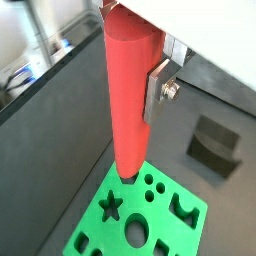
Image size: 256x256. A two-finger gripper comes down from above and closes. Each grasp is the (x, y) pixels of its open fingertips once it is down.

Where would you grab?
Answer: [[217, 173], [222, 153]]

